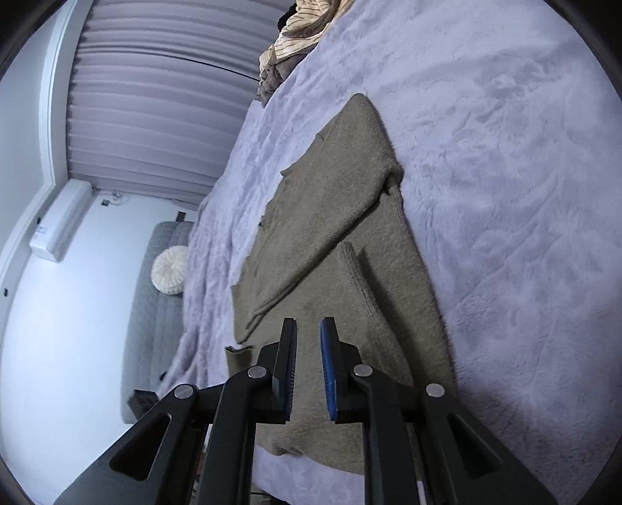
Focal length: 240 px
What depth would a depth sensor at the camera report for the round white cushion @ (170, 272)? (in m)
About 1.418 m.

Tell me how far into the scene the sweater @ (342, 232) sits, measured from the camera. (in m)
Approximately 0.205 m.

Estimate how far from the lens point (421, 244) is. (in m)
0.133 m.

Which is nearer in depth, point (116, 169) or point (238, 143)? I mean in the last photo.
Looks like point (238, 143).

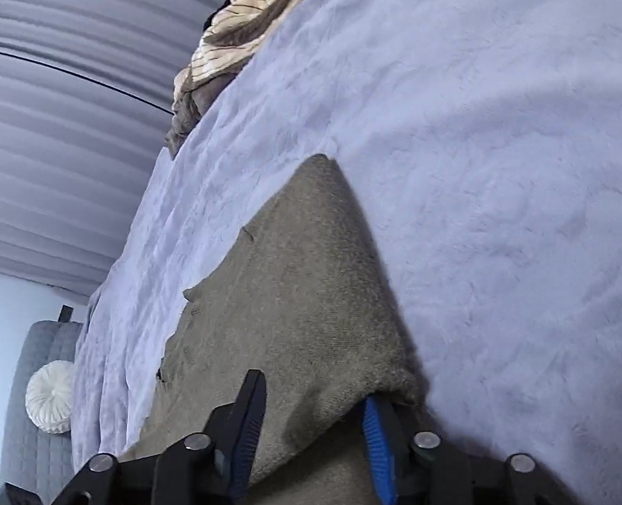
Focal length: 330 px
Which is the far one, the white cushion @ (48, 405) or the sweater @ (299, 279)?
The white cushion is the more distant one.

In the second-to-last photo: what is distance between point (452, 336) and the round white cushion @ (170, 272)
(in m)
It's about 1.634 m.

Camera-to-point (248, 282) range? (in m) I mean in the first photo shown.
Looks like 0.469 m.

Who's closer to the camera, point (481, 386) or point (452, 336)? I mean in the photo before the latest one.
Point (481, 386) is closer.

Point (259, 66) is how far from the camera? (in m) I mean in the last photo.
Depth: 0.357 m.

